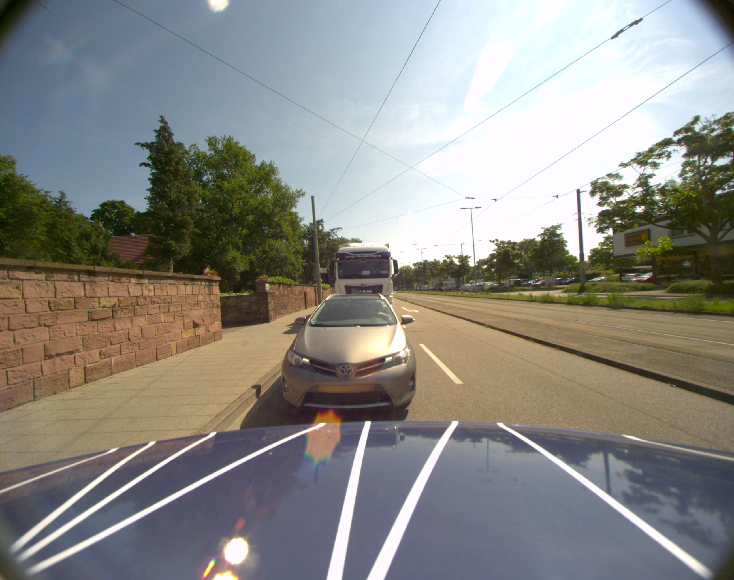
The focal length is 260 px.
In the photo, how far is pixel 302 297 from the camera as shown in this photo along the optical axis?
63.2 feet

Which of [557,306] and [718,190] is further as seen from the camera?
[718,190]

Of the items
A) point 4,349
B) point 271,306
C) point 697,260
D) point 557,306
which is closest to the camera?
point 4,349

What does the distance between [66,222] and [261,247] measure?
57.7 ft

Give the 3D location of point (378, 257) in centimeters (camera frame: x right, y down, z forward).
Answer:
(43, -148, 1079)

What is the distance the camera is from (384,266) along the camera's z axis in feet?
41.5

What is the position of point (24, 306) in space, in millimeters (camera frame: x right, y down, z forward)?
(-4709, 188, 3527)

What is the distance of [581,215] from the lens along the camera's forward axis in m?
26.1

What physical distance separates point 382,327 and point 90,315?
5.00 metres

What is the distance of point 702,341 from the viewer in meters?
6.07

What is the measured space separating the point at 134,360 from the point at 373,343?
495cm

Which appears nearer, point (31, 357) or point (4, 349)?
point (4, 349)

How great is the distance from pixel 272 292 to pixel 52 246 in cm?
2854

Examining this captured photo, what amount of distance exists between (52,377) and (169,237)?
40.8 ft

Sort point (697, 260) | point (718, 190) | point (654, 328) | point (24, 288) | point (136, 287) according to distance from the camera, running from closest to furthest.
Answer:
point (24, 288), point (136, 287), point (654, 328), point (718, 190), point (697, 260)

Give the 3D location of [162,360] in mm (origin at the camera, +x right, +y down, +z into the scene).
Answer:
(-4625, 1515, 5779)

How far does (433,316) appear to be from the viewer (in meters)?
14.7

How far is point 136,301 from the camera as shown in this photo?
5240 millimetres

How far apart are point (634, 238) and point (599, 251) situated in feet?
93.0

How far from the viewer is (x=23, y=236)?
79.9 feet

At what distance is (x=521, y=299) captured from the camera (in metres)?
19.5

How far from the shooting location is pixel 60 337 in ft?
12.8

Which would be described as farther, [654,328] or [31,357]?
[654,328]
